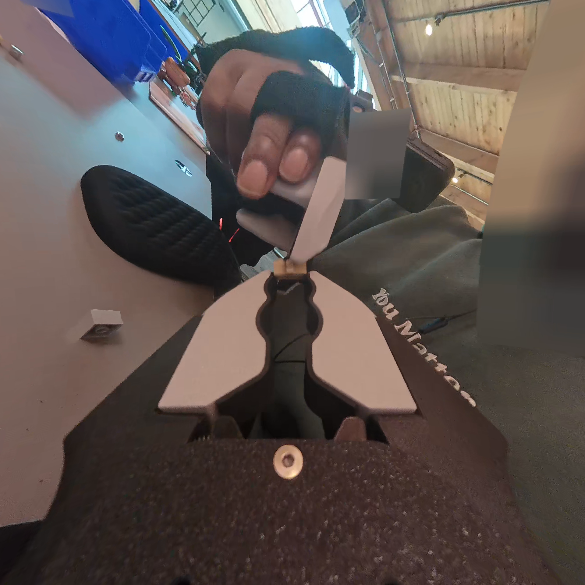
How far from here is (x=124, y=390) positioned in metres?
0.066

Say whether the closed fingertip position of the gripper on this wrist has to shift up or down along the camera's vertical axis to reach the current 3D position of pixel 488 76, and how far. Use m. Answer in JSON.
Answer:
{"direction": "up", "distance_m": 2.584}

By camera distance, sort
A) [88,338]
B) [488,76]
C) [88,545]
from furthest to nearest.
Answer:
1. [488,76]
2. [88,338]
3. [88,545]

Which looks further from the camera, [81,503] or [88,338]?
[88,338]

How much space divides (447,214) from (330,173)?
0.256m

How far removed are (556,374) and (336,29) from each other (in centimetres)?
506.8

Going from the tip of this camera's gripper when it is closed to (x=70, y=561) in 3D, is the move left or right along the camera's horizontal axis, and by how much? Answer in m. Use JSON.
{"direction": "left", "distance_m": 0.032}

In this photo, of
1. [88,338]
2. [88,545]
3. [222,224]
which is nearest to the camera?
[88,545]

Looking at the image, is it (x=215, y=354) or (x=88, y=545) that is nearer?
(x=88, y=545)

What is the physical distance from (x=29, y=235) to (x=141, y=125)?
36.5 cm

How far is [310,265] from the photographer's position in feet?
0.987

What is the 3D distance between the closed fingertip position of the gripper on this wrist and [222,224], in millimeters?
579

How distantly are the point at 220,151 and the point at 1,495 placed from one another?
0.654 feet

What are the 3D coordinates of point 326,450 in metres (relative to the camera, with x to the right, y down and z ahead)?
(0.007, 0.033, 0.051)

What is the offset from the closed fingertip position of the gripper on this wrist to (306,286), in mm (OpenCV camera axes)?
(8, 6, -24)

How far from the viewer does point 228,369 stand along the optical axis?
72mm

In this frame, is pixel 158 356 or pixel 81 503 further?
pixel 158 356

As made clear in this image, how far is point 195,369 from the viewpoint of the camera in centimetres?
7.2

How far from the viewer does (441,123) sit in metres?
4.117

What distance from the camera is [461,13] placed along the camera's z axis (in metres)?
2.798

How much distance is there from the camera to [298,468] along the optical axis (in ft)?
0.161

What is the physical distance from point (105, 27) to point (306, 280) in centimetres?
57.8

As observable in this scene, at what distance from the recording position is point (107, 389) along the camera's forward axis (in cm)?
14.2

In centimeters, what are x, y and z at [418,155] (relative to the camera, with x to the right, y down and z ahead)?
(9.4, -10.2, 18.4)

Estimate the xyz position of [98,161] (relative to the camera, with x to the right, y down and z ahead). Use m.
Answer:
(-0.204, -0.139, 0.259)

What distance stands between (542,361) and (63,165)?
420 millimetres

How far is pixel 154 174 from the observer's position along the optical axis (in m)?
0.343
